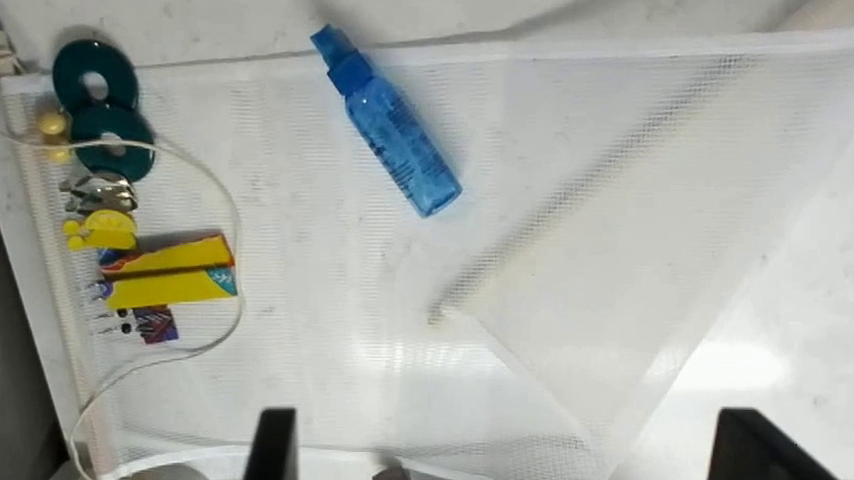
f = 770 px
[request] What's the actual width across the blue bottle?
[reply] approximately 3.5 cm
